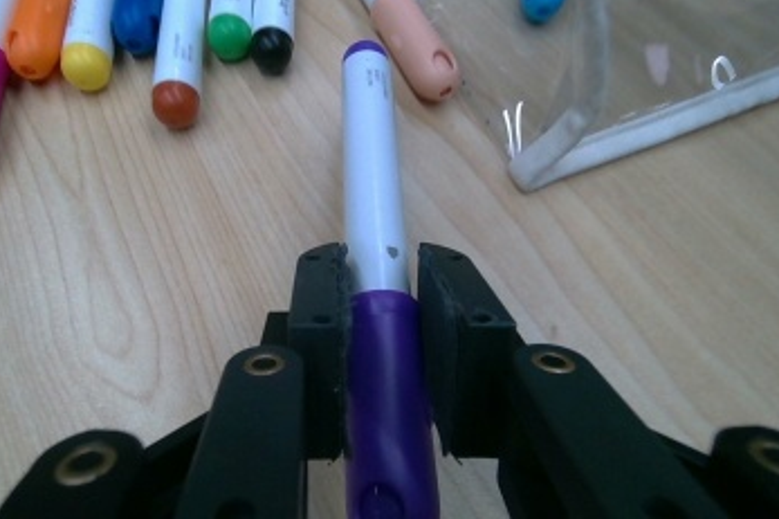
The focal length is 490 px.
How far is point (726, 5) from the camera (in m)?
0.21
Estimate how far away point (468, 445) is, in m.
0.07
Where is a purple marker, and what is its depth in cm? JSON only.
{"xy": [391, 475], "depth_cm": 7.6}
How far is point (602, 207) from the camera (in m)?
0.16
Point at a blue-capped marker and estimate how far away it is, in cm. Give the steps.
Pixel: (138, 5)
Opposite edges: (113, 13), (160, 19)
Apparent span = sqrt((160 - 113)^2 + (19 - 13)^2) = 47 px
Actual span ≈ 1.5 cm
Depth = focal length * actual span / apparent span = 490 * 1.5 / 47 = 15.6 cm
